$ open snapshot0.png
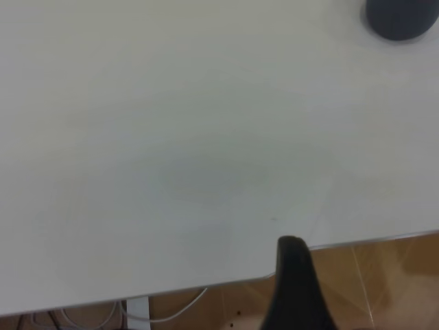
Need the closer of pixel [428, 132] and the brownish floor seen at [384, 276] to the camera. Pixel [428, 132].
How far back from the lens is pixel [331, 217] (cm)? 48.7 centimeters.
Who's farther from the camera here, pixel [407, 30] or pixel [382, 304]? Pixel [382, 304].
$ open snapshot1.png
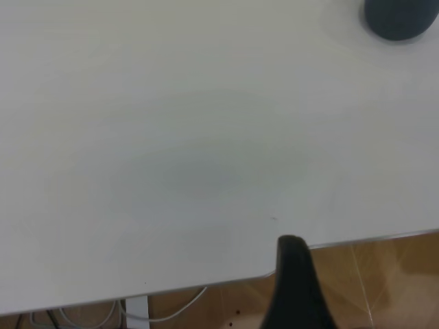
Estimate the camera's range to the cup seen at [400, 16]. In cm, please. 53.9 centimeters.
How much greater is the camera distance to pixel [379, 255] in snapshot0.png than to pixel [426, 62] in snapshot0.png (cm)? 97.4 centimeters.
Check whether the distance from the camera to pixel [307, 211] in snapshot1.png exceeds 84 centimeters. No.
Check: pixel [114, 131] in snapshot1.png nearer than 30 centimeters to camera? No.
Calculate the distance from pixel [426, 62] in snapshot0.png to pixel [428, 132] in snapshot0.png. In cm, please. 10.3 centimeters.
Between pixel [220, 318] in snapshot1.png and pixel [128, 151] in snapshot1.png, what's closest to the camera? Pixel [128, 151] in snapshot1.png.
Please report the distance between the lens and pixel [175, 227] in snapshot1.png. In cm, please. 48.2 centimeters.
